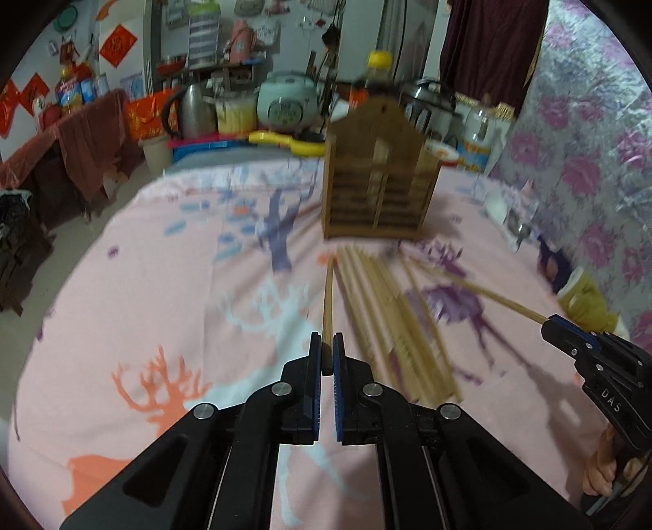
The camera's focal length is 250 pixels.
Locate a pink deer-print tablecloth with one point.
(163, 285)
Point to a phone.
phone not visible
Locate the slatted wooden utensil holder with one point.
(381, 175)
